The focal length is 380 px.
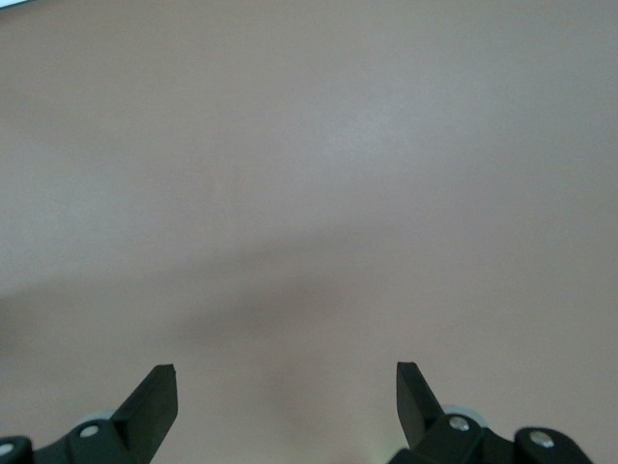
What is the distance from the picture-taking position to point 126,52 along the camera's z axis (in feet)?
1.969

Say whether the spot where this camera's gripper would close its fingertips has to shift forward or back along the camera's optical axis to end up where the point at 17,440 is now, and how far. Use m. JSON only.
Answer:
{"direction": "back", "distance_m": 0.066}

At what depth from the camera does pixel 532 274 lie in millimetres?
619

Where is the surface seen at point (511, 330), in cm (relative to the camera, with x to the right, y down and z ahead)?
(34.3, 16.6, 63.7)

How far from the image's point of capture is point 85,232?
654 mm

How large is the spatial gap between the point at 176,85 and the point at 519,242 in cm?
61.7

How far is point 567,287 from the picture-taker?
0.620m

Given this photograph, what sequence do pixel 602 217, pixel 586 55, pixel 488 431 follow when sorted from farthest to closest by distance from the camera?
pixel 602 217 → pixel 586 55 → pixel 488 431

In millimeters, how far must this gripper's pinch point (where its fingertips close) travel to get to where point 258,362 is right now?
545

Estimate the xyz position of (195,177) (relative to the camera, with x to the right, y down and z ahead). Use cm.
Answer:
(-19.5, -9.4, 62.7)

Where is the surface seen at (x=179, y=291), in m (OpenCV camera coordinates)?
(-0.234, 0.103, 0.660)

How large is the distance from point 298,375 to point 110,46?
640 millimetres

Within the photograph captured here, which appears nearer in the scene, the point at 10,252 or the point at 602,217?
the point at 602,217

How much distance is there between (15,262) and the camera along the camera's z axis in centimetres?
67.0

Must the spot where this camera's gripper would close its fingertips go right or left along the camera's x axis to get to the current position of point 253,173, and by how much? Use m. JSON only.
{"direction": "left", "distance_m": 0.085}

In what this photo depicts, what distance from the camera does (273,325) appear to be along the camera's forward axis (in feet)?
2.169

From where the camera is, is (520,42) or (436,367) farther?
(436,367)

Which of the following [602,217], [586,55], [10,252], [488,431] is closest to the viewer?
[488,431]

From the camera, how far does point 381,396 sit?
671 millimetres

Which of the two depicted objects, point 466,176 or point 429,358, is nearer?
point 466,176

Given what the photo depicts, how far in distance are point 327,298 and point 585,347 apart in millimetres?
450

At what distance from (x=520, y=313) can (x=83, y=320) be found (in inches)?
30.60

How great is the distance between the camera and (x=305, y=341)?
0.662 m

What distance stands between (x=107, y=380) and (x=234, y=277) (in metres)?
0.322

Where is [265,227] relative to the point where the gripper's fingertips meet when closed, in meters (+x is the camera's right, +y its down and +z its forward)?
(-0.068, -0.070, 0.471)

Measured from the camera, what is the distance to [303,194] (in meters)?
0.621

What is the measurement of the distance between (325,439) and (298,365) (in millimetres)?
155
